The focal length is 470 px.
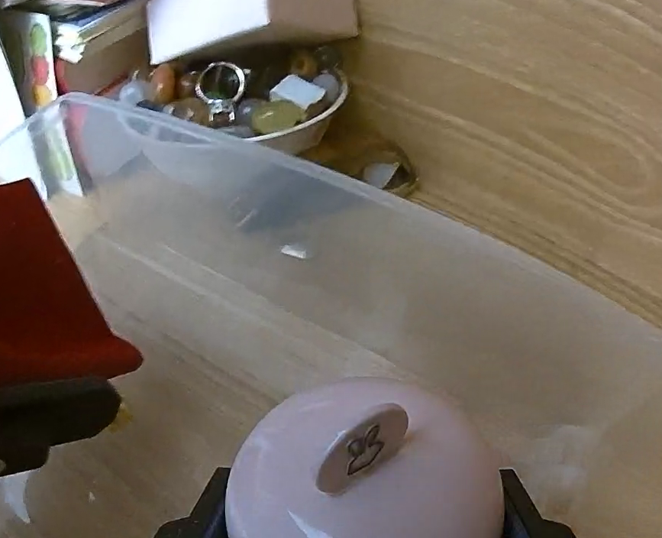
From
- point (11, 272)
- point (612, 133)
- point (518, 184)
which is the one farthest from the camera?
point (518, 184)

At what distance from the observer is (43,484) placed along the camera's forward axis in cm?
13.9

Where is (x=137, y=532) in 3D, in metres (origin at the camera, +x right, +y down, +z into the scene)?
(-0.068, 0.085, 0.132)

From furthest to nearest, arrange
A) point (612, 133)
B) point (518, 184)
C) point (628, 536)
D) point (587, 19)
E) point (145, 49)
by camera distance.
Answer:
point (518, 184)
point (145, 49)
point (612, 133)
point (587, 19)
point (628, 536)

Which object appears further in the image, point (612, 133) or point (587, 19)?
point (612, 133)

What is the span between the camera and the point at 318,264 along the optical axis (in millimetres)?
171

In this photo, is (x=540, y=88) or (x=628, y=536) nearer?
(x=628, y=536)

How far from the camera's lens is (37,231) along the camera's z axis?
0.12 meters

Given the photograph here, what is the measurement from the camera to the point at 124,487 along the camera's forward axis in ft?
0.47

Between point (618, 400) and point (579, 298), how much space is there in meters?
0.04

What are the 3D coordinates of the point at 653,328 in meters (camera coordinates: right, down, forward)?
(0.089, 0.012, 0.108)

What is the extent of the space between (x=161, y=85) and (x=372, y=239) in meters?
0.13

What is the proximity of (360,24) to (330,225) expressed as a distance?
0.445 feet

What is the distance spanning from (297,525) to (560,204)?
0.21 meters

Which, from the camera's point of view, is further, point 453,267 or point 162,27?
point 162,27

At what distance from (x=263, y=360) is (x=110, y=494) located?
0.257 feet

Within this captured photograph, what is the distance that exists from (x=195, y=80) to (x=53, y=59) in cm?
7.5

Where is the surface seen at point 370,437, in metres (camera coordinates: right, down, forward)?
(0.007, 0.030, 0.080)

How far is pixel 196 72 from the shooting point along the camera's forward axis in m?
0.20

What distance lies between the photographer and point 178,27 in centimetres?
18.5

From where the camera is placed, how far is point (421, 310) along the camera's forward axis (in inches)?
6.05

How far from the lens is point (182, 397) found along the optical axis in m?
0.17

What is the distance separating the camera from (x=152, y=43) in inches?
7.68
